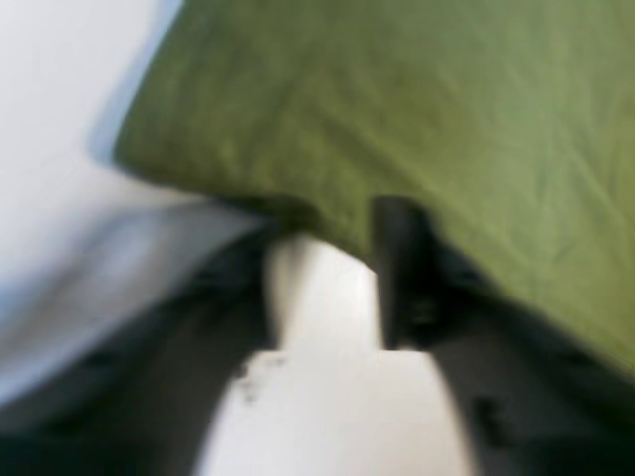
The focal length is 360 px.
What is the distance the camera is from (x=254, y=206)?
114 mm

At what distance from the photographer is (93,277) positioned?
0.092 meters

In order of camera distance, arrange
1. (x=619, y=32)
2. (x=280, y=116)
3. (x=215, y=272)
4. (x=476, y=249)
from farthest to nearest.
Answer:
(x=619, y=32) > (x=476, y=249) > (x=280, y=116) > (x=215, y=272)

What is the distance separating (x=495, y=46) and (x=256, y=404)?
210mm

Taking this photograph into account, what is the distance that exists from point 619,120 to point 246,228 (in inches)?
13.19

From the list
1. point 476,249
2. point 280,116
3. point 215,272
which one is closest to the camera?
point 215,272

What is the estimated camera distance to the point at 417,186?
0.154 meters

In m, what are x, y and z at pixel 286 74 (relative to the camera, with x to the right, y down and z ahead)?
(-0.010, -0.055, 0.122)

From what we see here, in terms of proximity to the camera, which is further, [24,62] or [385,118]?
[385,118]

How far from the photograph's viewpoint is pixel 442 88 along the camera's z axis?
167mm

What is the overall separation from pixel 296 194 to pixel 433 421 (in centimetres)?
11.1

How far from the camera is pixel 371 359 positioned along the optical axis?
133 millimetres

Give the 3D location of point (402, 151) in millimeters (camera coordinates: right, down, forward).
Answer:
(36, -37, 151)

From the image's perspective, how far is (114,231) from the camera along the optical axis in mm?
95

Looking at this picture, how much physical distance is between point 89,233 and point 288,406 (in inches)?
2.97

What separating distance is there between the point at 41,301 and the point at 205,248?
0.038 meters

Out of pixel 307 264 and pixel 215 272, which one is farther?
pixel 307 264

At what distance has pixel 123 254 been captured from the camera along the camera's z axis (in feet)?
0.313

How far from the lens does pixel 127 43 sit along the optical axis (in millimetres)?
98

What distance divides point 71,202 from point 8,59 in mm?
34

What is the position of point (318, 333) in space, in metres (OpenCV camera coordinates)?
(0.001, 0.033, 0.122)

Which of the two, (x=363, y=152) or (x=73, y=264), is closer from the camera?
(x=73, y=264)

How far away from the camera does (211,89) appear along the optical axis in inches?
4.29
